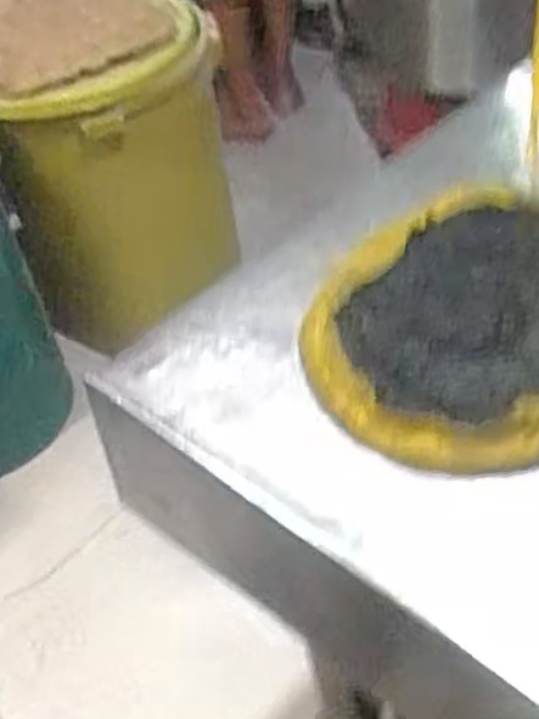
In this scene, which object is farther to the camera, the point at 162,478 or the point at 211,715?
the point at 211,715

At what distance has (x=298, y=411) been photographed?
0.486m

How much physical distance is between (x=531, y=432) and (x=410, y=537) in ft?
0.339

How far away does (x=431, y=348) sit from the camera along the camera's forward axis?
47.5cm

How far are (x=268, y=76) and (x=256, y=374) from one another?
169.7 cm

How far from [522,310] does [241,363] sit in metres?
0.167

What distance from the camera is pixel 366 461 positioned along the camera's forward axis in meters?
0.484

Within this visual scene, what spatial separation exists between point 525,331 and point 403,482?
108 mm

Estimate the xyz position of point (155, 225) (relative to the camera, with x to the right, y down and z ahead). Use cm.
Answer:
(-20.2, -23.2, 167.6)

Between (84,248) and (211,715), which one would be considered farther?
(84,248)

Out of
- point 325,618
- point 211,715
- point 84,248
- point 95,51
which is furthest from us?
point 84,248

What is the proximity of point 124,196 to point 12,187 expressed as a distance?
7.31 inches

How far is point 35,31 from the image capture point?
144.0cm

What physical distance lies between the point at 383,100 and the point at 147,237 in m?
1.211

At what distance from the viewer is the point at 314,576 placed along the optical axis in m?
0.431

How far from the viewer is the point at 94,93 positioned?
4.253ft

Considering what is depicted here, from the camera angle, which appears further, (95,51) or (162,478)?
(95,51)

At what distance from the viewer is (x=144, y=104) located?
4.406ft

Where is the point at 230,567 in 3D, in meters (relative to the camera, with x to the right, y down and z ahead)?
(-0.022, 0.120, 0.482)

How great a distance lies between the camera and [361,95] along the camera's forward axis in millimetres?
2643

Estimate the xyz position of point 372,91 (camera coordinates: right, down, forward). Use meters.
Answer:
(0.313, -0.753, 2.634)

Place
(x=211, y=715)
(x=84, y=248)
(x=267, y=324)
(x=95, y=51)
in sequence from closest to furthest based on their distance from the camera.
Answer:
(x=267, y=324)
(x=211, y=715)
(x=95, y=51)
(x=84, y=248)

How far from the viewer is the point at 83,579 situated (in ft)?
4.719
